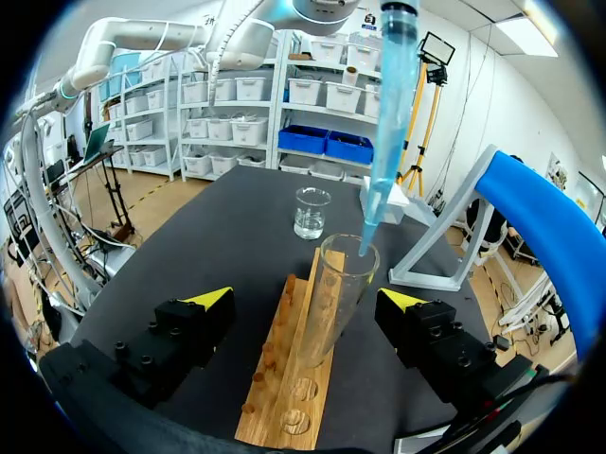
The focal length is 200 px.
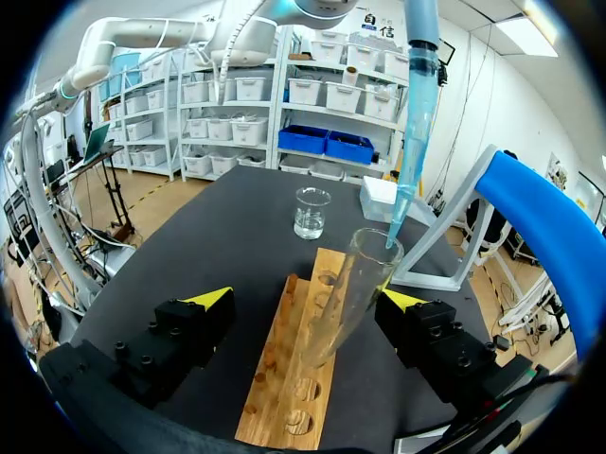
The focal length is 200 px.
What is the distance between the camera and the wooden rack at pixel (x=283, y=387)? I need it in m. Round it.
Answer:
Roughly 0.1 metres
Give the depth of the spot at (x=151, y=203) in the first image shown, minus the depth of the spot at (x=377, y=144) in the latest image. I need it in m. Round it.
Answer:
-0.4 metres
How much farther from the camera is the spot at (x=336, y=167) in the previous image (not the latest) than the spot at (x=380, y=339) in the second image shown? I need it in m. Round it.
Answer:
1.8 metres
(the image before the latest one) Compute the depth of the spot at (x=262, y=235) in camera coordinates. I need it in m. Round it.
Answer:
Roughly 0.4 metres
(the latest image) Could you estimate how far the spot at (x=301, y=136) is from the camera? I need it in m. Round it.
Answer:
Roughly 1.6 metres
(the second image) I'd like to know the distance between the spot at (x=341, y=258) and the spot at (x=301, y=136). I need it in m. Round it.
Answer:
Roughly 1.6 metres
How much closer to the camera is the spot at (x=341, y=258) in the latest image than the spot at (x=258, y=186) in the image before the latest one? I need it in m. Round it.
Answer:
0.3 metres
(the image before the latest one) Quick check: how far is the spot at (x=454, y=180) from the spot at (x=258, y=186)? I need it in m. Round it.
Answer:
Roughly 2.5 metres
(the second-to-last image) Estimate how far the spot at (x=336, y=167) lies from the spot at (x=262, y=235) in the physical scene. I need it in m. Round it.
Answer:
Roughly 1.8 metres
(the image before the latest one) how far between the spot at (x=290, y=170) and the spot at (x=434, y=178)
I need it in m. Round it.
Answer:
Roughly 1.8 metres
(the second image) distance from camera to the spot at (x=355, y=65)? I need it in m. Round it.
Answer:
Roughly 1.3 metres
